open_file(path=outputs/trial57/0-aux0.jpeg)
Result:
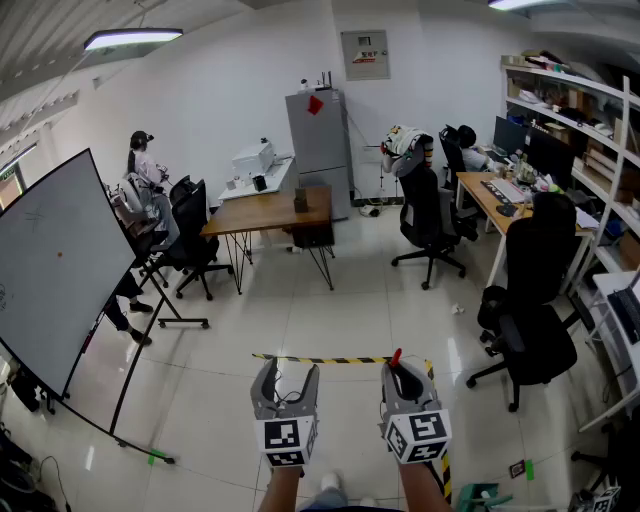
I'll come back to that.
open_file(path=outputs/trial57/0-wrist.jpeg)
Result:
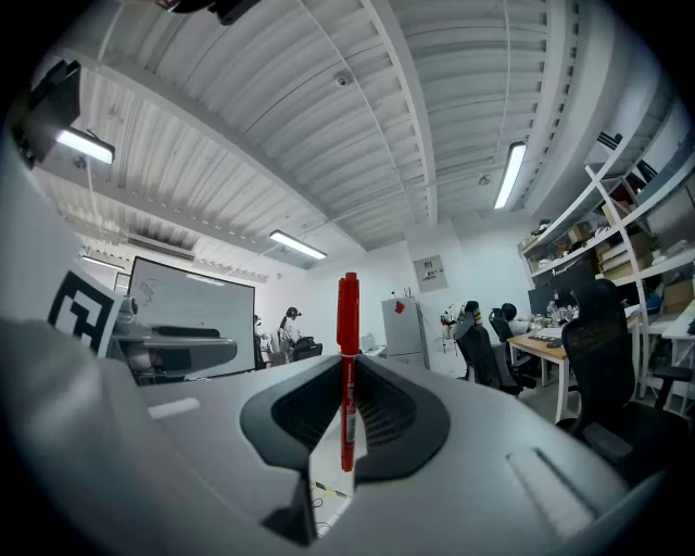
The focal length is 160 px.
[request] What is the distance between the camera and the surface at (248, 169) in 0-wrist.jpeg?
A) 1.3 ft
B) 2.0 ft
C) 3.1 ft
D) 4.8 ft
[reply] D
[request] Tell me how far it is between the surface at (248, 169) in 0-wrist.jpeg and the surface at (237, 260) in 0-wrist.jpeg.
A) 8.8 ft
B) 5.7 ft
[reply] A
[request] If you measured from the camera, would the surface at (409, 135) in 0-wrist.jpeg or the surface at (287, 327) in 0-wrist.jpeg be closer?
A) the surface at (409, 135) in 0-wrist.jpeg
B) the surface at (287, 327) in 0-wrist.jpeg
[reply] A
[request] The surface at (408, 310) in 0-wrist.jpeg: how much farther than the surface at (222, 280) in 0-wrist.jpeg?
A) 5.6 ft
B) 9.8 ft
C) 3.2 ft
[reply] C
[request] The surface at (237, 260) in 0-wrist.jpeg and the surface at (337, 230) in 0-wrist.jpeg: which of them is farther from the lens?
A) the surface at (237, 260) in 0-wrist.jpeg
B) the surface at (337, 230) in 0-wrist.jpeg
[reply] A
